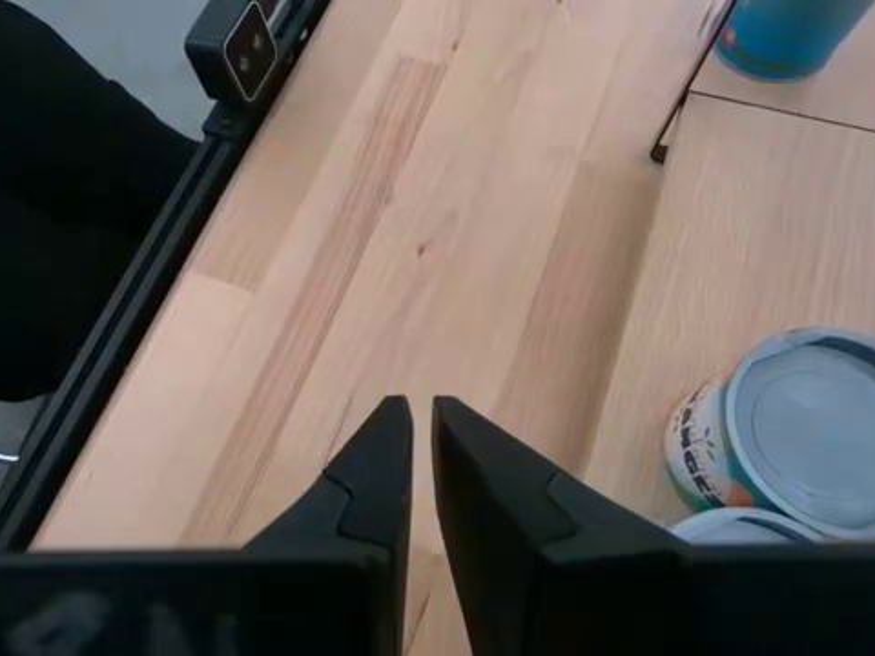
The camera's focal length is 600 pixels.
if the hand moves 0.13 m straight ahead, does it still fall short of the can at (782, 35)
yep
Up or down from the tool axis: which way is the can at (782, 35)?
Go up.
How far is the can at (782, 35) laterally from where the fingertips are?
Just about 207 mm to the right.
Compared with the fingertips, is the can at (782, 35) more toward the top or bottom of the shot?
The can at (782, 35) is closer to the top edge than the fingertips.
